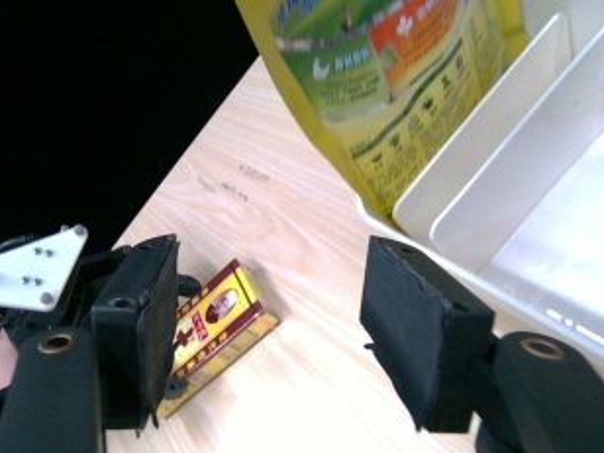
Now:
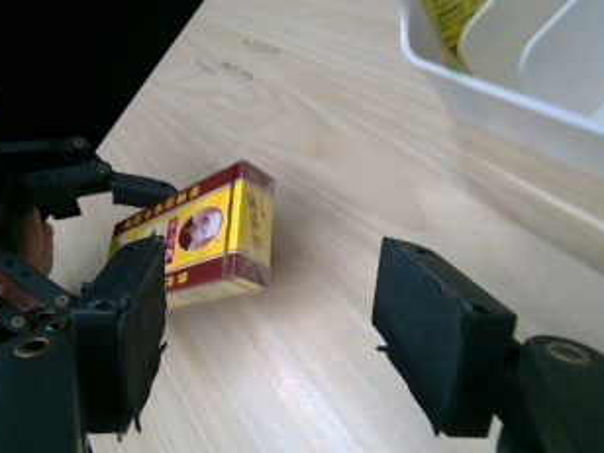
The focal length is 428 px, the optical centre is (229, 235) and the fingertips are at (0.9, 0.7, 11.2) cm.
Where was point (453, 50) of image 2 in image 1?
[390, 216]
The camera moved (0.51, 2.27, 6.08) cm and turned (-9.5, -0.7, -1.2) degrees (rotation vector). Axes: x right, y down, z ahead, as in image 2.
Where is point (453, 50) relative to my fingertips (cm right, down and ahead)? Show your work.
Same point in image 1: (390, 216)
Lens distortion: small
Corrected for the turn = (390, 216) rotated by (9.5, 0.7, 1.2) degrees = (401, 147)
Disparity in y = 147 - 50 = 97 px
Pixels from centre = 147 - 235 = -88 px
Depth = (focal length * move down - pixels from centre * move ahead) / disparity = (428 * 2.27 - (-88) * 6.08) / 97 = (971.56 - (-535.04)) / 97 = 1506.6 / 97 = 15.5 cm
Right of the camera = (x - centre x) * depth / focal length = (453 - 229) * 15.5 / 428 = 8.1 cm
Down from the camera = (y - centre y) * depth / focal length = (50 - 235) * 15.5 / 428 = -6.7 cm
Offset = (right, down, depth) - fingertips = (8.1, -6.7, 15.5) - (0.9, 0.7, 11.2) = (7.2, -7.4, 4.3) cm
Is that point where the fingertips would close? no
